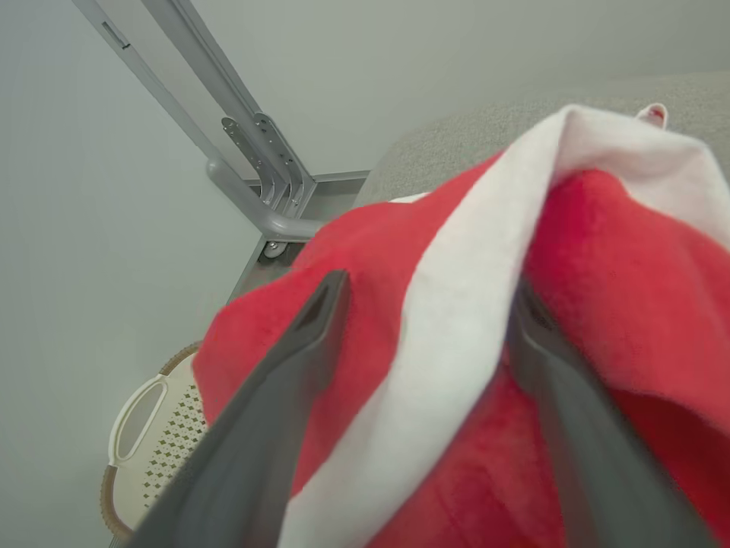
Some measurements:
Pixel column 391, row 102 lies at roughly 61 centimetres from the camera.
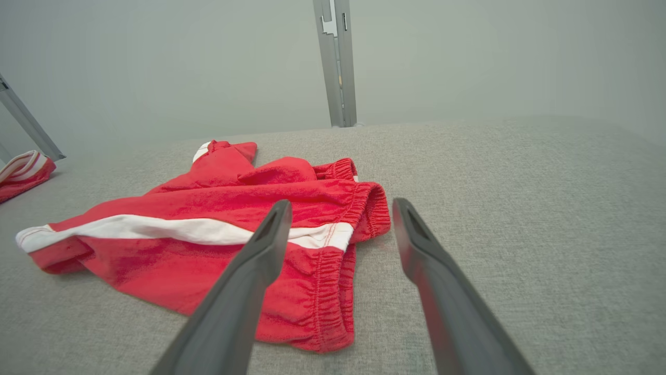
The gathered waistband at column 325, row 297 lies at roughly 15 centimetres from the camera.
